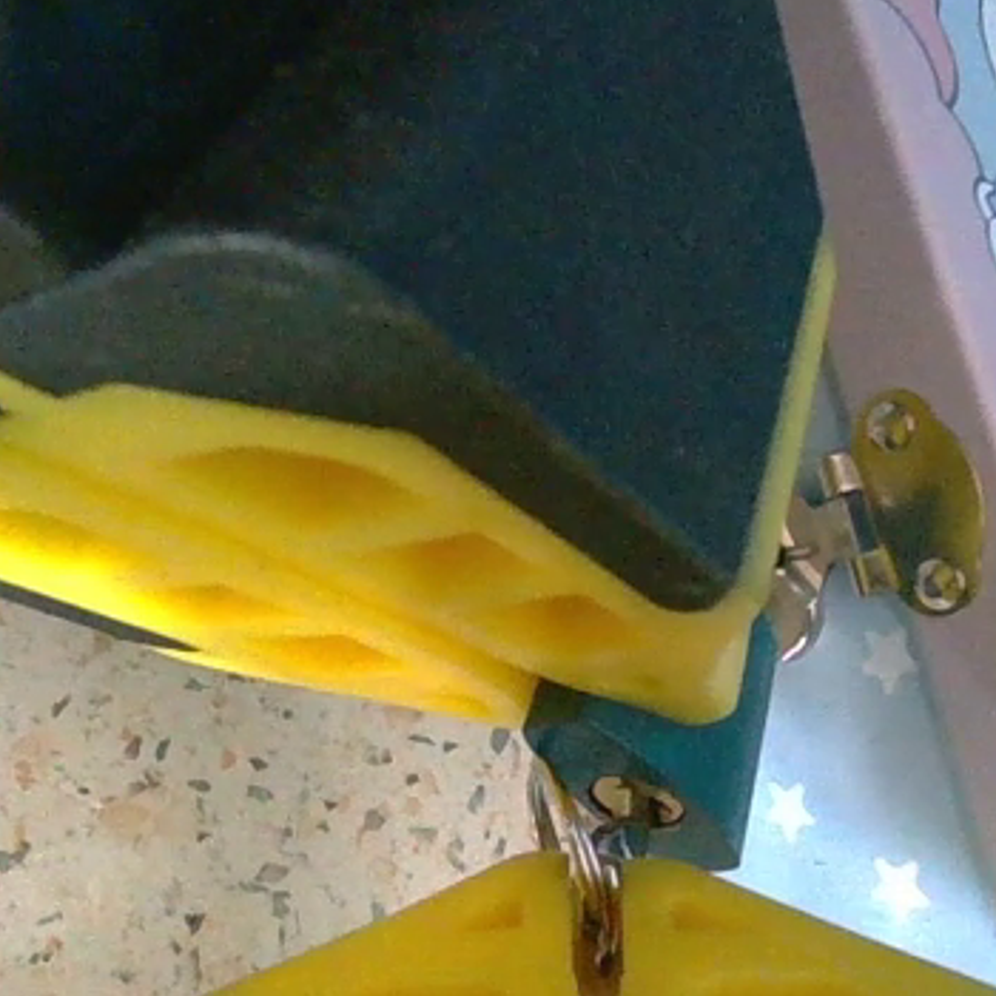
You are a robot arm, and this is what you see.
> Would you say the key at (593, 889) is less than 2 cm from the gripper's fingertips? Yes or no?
yes
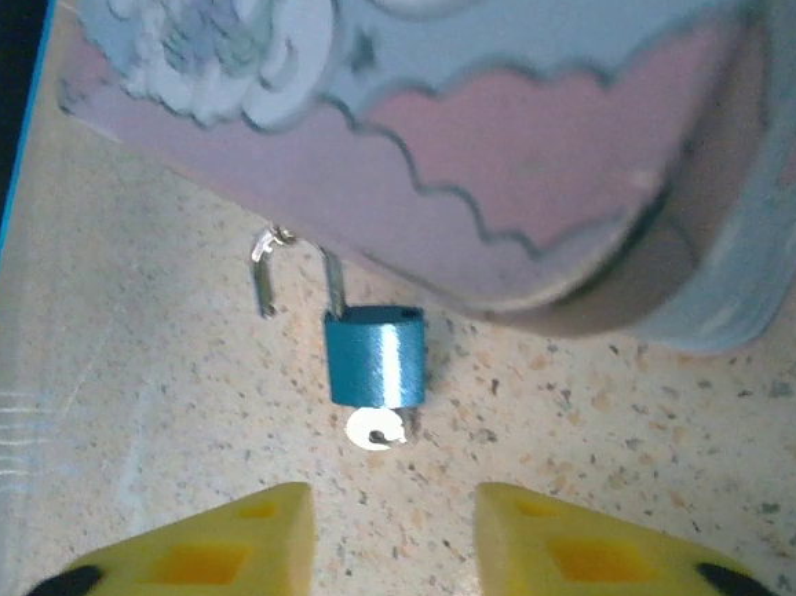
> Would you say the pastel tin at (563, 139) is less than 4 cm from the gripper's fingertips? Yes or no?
no
